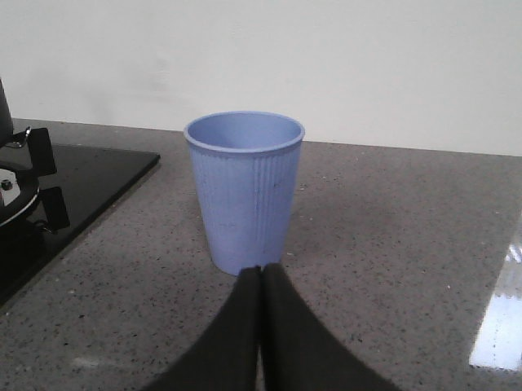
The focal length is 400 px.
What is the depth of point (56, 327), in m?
0.253
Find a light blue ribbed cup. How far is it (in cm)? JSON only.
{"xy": [243, 151], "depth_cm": 23.6}
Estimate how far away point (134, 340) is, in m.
0.244
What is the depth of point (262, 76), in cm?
53.9
